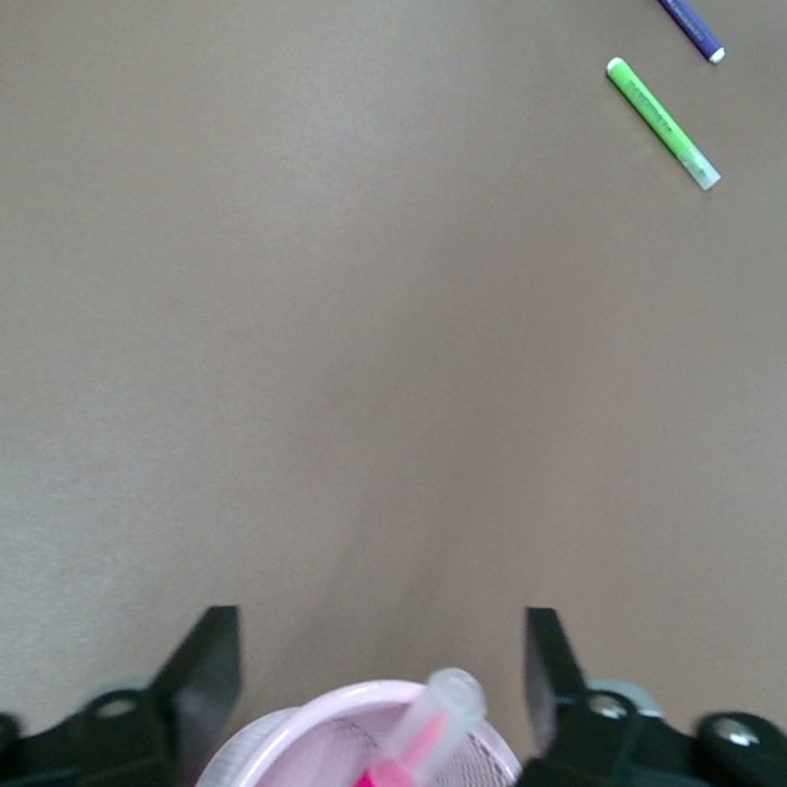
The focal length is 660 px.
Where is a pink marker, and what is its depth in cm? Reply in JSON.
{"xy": [447, 711], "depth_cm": 17.6}
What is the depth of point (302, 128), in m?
0.380
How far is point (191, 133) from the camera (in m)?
0.347
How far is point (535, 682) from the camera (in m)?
0.137
